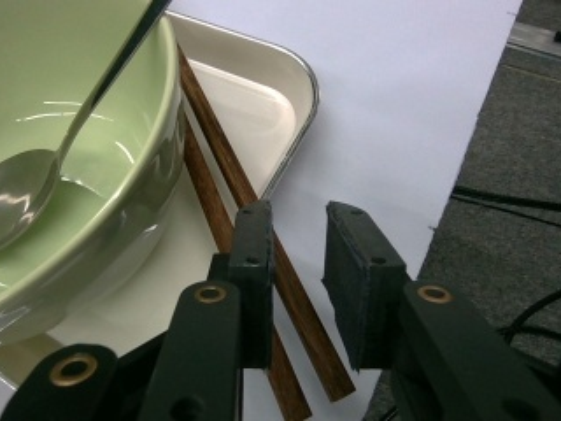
**Distance of the point at 151,49 from the lens? Answer in meters.**
0.104

**Depth of the point at 63,60 from the viewer? Answer in meters.**
0.132

**Is the point at 251,323 further away from the camera than the point at 386,211? Answer yes or no.**
no

**The point at 151,49 is how far from the point at 386,211? Answer in meters.**
0.097

**How far away does the point at 500,69 sit from the point where this was shot? Answer in meters.**
0.966

**how much further back is the point at 298,116 compared to the point at 167,402
Answer in meters.**
0.111

